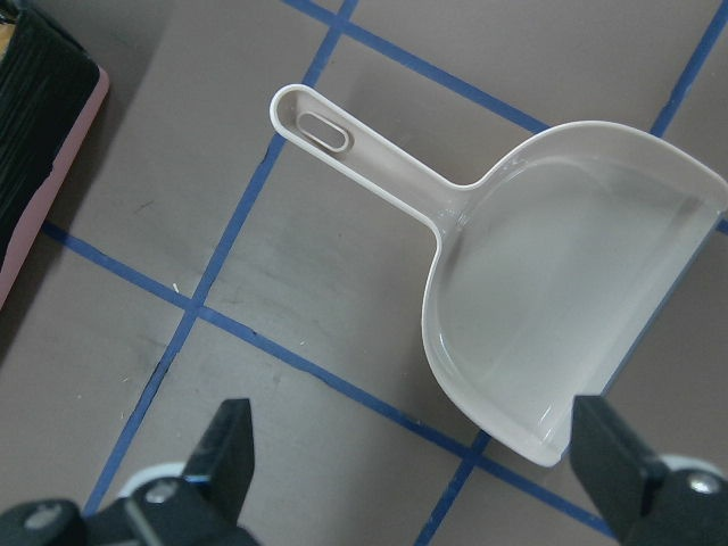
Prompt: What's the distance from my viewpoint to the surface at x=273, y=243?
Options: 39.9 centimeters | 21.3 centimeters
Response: 39.9 centimeters

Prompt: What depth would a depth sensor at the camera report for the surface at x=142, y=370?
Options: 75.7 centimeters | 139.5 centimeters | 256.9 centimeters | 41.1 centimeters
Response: 41.1 centimeters

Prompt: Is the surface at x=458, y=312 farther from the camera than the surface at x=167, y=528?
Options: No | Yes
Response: Yes

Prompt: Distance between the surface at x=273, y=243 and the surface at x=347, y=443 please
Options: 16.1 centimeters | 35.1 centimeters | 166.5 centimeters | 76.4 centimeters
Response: 16.1 centimeters

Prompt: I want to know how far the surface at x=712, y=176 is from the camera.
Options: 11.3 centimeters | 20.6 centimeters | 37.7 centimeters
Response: 37.7 centimeters

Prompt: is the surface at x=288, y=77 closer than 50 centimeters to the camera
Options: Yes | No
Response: Yes

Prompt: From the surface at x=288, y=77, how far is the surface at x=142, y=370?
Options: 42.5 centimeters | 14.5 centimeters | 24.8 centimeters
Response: 24.8 centimeters

